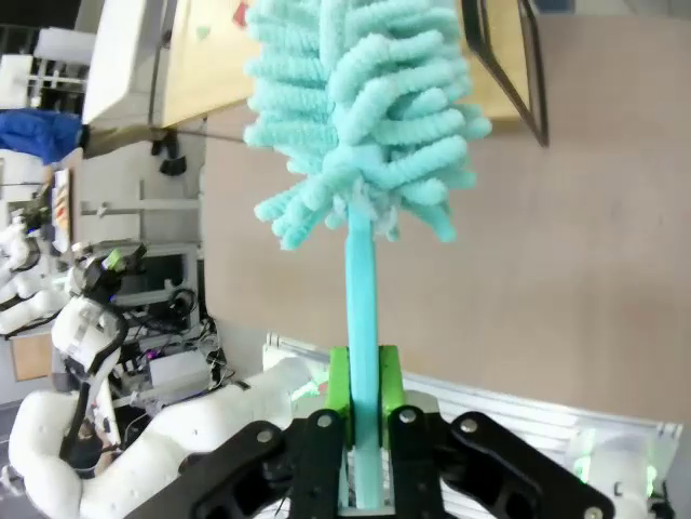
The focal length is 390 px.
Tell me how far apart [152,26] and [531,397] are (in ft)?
6.171

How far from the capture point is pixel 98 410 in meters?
1.950

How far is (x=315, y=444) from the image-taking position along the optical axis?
0.321 feet

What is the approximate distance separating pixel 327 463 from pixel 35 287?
2618 millimetres

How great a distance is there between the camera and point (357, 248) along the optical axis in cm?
12.0

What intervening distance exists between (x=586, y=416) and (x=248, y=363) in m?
2.089

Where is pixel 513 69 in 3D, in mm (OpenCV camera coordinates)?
(183, -217, 361)

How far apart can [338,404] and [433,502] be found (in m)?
0.049

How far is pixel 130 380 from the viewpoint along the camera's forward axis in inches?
83.22

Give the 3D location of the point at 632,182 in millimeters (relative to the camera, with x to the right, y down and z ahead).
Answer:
(393, -117, 423)

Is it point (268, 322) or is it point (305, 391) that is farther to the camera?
point (305, 391)

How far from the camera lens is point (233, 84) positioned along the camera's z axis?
358 millimetres

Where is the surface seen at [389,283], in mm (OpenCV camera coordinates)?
(74, 28, 667)

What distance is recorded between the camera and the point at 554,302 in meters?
0.510

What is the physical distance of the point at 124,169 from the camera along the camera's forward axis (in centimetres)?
318.4

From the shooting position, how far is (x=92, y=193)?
11.717 ft

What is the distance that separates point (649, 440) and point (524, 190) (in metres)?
0.532

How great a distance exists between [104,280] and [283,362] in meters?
0.494

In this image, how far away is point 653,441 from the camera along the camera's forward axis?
50.8 cm

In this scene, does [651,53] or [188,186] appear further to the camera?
[188,186]

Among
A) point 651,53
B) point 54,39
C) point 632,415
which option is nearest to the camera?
point 651,53

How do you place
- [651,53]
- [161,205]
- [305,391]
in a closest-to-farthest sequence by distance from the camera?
[651,53] < [305,391] < [161,205]

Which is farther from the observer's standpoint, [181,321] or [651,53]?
[181,321]
